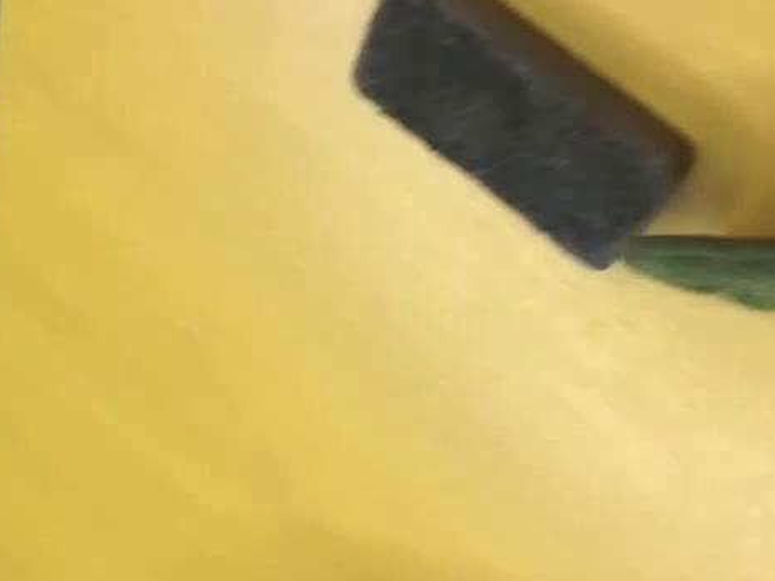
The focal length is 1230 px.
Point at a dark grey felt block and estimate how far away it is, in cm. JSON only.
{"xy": [557, 141], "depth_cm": 42.8}
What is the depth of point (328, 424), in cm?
61.9
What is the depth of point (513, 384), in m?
0.534
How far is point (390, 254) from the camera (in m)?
0.542
